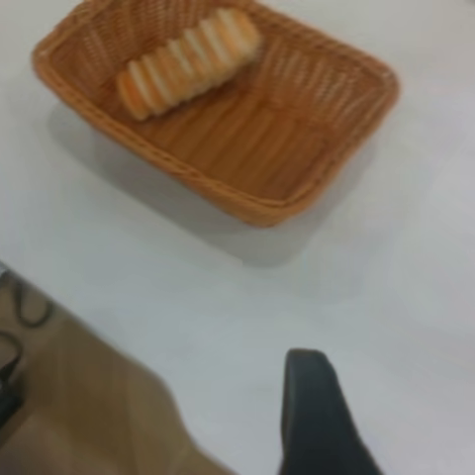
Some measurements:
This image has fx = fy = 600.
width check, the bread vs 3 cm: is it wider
yep

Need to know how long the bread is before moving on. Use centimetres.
around 14.4 cm

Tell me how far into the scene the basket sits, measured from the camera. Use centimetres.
around 59.4 cm

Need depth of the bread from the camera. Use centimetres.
around 56.9 cm

